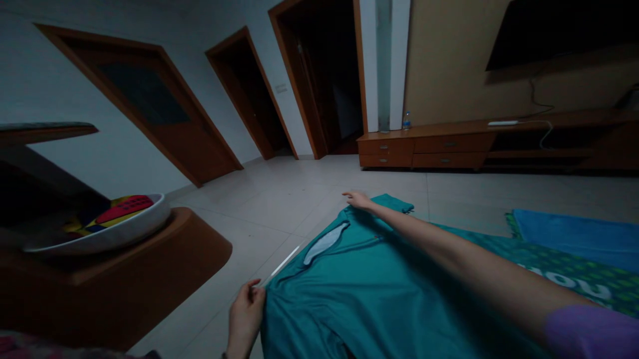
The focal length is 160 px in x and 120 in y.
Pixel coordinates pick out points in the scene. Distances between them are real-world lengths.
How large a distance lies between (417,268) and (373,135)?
1.888 meters

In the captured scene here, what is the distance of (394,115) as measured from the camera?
1614 millimetres

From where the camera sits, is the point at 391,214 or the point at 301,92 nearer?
the point at 391,214

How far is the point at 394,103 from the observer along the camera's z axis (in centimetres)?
154.6

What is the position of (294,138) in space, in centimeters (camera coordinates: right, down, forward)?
(-44.1, -99.2, 248.6)

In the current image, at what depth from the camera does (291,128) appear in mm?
2365

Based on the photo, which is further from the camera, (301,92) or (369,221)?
(301,92)

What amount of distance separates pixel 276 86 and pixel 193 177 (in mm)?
2044

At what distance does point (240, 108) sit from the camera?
264.1cm

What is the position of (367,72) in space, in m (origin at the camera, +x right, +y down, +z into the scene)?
(0.421, -1.383, 1.445)

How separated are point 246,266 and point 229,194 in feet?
4.481

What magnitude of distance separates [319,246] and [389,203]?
0.321 m

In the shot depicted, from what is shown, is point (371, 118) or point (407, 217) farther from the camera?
point (371, 118)

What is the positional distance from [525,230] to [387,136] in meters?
1.577

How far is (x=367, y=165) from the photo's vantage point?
5.786 ft

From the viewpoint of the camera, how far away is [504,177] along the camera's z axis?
1.289 meters

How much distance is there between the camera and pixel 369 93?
1.557m

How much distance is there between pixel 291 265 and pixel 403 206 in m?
0.438

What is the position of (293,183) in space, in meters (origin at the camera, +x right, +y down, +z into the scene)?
(-0.350, -0.025, 1.949)

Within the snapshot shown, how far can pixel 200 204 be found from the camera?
188.4 cm

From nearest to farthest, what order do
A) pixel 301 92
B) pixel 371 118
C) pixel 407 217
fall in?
pixel 407 217 < pixel 371 118 < pixel 301 92

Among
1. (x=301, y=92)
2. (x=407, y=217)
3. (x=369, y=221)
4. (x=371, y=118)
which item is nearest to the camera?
(x=407, y=217)

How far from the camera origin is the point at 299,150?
263.9cm
